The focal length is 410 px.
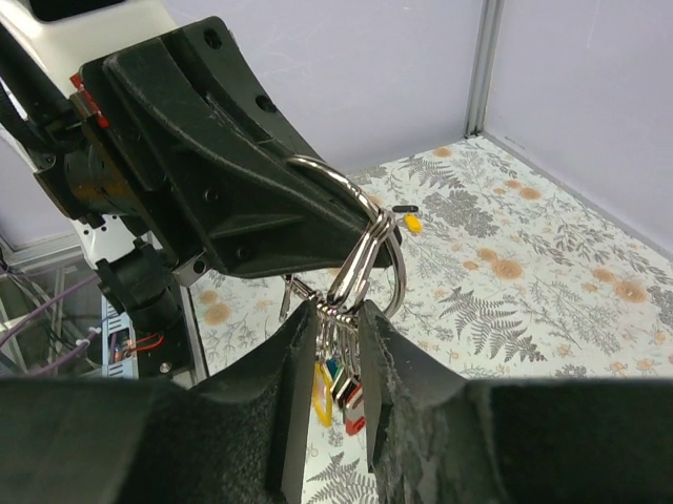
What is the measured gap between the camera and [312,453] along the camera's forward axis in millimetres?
461

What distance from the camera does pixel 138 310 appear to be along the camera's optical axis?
542mm

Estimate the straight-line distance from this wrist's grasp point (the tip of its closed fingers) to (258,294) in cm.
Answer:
50.7

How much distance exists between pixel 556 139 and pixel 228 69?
0.807 metres

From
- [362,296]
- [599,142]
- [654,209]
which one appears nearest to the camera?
[362,296]

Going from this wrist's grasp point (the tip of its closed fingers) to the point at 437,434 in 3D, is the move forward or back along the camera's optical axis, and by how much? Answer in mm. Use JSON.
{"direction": "back", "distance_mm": 111}

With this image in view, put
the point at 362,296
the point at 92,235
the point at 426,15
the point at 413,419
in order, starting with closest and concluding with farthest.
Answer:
1. the point at 413,419
2. the point at 362,296
3. the point at 92,235
4. the point at 426,15

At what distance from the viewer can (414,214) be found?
75.3 centimetres

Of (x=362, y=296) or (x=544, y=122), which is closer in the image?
(x=362, y=296)

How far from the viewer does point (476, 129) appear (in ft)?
3.269

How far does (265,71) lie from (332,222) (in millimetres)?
687

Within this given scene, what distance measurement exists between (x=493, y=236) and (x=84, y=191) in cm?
61.6

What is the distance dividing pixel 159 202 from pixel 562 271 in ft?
2.039

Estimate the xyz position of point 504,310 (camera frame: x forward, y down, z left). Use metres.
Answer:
(0.587, 0.077, -0.234)

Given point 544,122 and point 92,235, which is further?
point 544,122

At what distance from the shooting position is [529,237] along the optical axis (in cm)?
69.2

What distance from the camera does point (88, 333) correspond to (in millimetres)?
604

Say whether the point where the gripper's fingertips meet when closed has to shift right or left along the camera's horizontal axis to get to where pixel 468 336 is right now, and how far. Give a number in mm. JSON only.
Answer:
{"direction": "right", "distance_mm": 175}

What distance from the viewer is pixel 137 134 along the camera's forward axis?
15.8 cm

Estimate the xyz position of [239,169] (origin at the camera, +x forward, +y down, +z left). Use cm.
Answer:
(15.3, -3.2, 3.7)

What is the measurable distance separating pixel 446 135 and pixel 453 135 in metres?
0.022

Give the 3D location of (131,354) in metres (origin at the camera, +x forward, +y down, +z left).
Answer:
(0.570, 0.136, 0.291)

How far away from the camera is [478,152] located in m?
0.899

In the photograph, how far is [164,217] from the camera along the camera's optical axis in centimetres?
18.3

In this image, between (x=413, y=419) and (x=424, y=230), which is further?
(x=424, y=230)

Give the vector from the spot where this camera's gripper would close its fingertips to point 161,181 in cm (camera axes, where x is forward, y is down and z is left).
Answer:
(1.9, -5.0, 7.3)

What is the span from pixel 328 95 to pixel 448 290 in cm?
46.2
